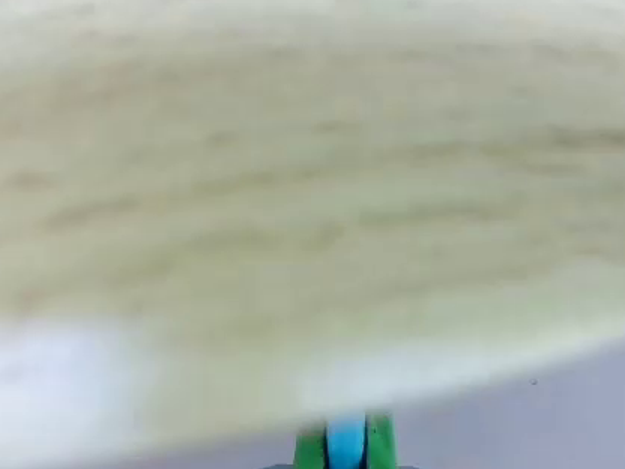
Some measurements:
Judging by eye, the spot at [522, 385] is 398 millimeters from the camera.
Measured point to point, the spot at [253, 445] and the spot at [522, 385] are 214 millimeters apart.
Between the spot at [196, 450] and the spot at [579, 417], the object deeper in the scene is the spot at [579, 417].
The camera sees the spot at [592, 412] at a depth of 410 millimeters.
The estimated depth of the spot at [253, 445] from the camera is 361 millimeters.
